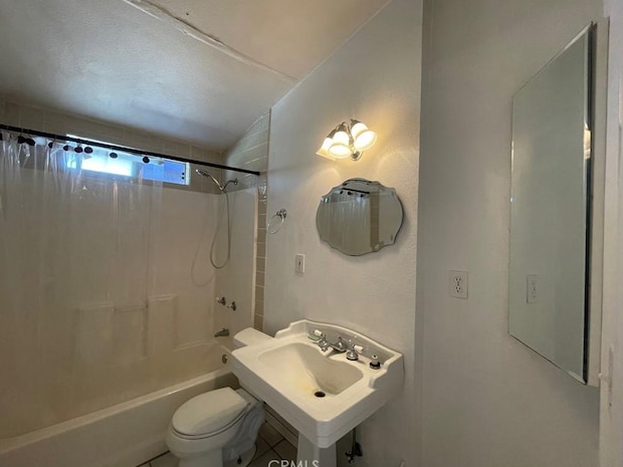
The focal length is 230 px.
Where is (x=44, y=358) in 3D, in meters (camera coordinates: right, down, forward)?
(-1.67, 0.78, 1.41)

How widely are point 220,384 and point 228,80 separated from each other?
6.99 feet

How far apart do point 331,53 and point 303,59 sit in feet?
0.55

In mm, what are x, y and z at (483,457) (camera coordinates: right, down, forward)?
(658, 857, 897)

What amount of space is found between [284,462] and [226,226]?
69.8 inches

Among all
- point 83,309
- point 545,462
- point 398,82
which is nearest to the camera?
point 545,462

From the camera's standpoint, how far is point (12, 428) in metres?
1.27

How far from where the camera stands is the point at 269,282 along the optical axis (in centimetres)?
175

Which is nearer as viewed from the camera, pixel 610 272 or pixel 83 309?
pixel 610 272

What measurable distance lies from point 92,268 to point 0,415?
86 centimetres

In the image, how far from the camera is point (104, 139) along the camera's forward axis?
1847 mm

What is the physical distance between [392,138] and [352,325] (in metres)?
0.96

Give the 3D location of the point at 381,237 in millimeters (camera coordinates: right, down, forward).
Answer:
(335, 19, 1124)

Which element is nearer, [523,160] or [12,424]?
[523,160]

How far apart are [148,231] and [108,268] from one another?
1.20ft

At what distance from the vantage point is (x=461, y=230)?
974 mm

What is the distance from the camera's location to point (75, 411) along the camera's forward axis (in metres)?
1.43

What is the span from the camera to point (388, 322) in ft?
3.54

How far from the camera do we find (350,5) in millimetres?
1141

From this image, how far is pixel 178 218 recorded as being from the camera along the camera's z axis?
80.9 inches

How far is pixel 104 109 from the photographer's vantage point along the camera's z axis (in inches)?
66.1

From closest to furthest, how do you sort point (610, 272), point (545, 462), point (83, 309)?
1. point (610, 272)
2. point (545, 462)
3. point (83, 309)

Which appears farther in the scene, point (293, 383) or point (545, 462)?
point (293, 383)
